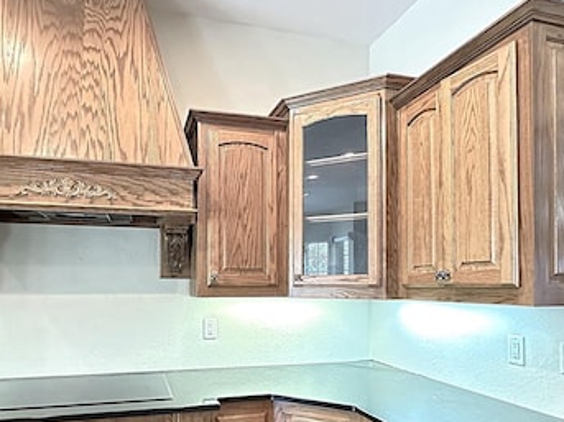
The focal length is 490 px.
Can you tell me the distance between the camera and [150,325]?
2635 millimetres

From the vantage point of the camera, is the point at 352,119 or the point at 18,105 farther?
the point at 352,119

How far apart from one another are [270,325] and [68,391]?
3.90 ft

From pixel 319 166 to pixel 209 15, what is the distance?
1145 millimetres

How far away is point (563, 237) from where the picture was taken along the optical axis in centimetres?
167

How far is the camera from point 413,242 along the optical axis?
7.31ft

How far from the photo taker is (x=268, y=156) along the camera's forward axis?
2.65 m

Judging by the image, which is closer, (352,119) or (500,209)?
(500,209)

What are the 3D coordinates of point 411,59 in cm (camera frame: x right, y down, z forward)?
(72, -83, 297)

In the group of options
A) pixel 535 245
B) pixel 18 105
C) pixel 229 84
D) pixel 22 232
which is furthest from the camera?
pixel 229 84

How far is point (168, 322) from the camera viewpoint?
8.75 ft

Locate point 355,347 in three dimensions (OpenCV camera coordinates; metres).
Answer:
(0.47, 0.88, 3.08)

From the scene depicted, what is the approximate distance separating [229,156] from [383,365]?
156cm

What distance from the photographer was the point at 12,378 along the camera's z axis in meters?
2.36

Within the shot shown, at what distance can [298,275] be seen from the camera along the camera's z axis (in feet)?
8.35

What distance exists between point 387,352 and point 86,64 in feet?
7.40

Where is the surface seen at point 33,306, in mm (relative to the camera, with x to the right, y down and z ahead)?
(-1306, 500, 2453)

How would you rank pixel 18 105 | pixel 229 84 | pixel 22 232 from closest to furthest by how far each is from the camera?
pixel 18 105
pixel 22 232
pixel 229 84

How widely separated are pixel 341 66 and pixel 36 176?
6.83 ft

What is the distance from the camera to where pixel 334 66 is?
130 inches

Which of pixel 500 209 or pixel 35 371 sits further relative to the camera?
pixel 35 371

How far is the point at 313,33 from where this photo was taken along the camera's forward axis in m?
3.24

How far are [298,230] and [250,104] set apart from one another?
3.03 ft
